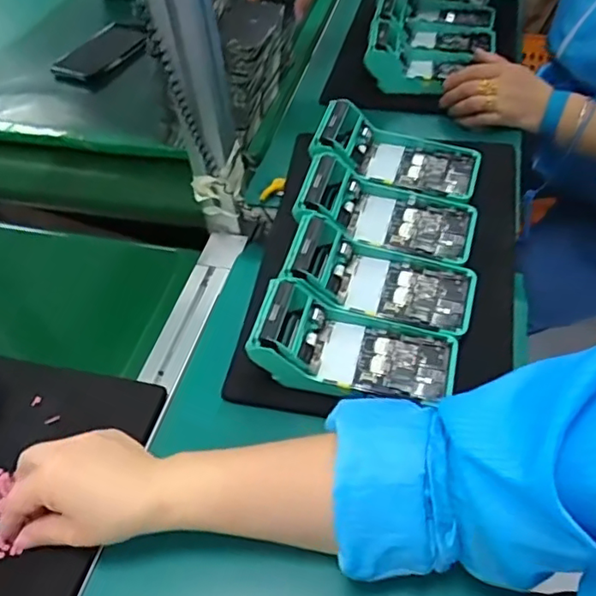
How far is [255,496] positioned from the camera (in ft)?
1.279

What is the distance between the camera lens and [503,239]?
0.551 meters

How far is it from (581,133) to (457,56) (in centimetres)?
19.3

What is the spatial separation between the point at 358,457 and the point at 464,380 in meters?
0.152

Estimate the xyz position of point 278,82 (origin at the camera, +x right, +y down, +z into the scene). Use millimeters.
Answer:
(-25, -280, 751)

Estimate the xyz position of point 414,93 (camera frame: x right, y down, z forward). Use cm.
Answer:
(14.6, -25.6, 72.4)

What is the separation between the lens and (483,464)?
1.051 ft

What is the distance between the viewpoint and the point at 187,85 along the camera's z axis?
1.697ft

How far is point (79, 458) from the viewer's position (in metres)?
0.399

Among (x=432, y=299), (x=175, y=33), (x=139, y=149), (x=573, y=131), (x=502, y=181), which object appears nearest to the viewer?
(x=175, y=33)

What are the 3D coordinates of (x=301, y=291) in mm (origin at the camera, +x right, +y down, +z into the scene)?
(3, -6, 507)

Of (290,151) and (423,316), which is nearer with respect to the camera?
(423,316)

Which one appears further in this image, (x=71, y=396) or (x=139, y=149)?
(x=139, y=149)

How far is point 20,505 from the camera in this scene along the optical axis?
1.341 feet

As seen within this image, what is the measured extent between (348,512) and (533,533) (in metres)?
0.107

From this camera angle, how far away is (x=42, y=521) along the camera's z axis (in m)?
0.415

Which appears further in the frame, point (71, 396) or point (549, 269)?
point (549, 269)

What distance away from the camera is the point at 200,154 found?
1.888 ft

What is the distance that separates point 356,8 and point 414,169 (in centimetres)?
46.7

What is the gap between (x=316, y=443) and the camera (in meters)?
0.414

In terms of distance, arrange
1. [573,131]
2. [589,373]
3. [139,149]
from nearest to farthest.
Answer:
[589,373], [573,131], [139,149]

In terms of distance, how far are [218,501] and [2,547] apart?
18.2 cm

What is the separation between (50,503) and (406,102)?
0.592 meters
